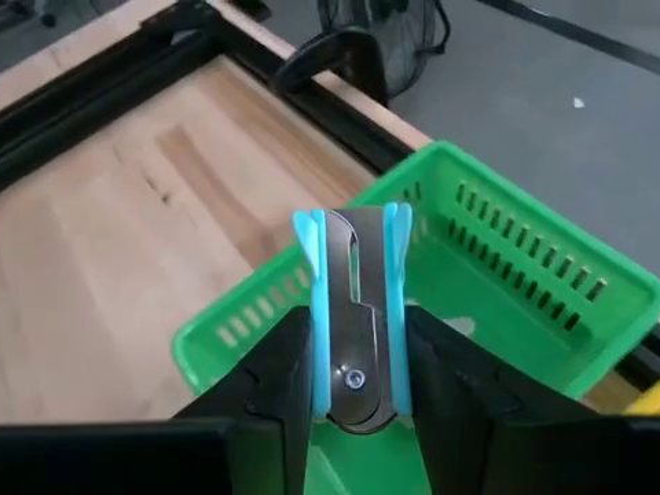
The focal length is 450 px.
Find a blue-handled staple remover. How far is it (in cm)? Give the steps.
Location: (352, 239)
Opposite edges: (351, 209), (371, 432)
Span in pixels = √((371 - 351)² + (432 - 209)²) = 224 px
Actual span ≈ 5.2 cm
Distance = focal length · actual span / span in pixels = 450 · 5.2 / 224 = 10.4 cm
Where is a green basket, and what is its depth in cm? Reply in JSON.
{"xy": [563, 303], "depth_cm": 19.6}
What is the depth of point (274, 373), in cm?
7.2
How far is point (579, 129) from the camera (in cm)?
133.2
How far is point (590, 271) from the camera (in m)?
0.174
